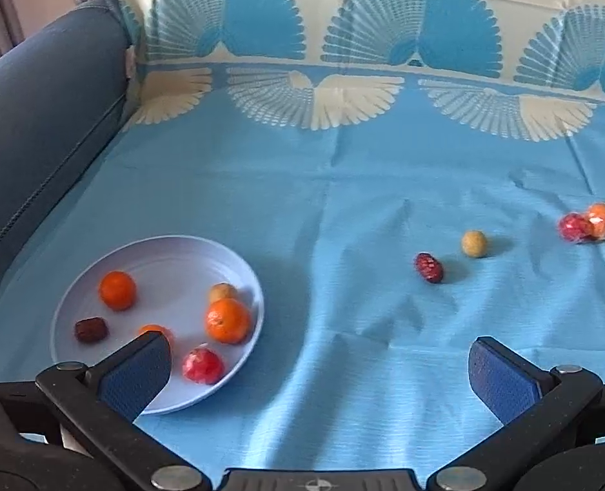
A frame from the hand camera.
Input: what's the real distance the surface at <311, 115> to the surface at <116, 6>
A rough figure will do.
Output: about 0.39 m
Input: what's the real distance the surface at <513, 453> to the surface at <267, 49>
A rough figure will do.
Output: about 0.72 m
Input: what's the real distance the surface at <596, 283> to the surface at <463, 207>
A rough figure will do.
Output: about 0.17 m
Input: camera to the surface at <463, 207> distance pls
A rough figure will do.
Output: about 0.50 m
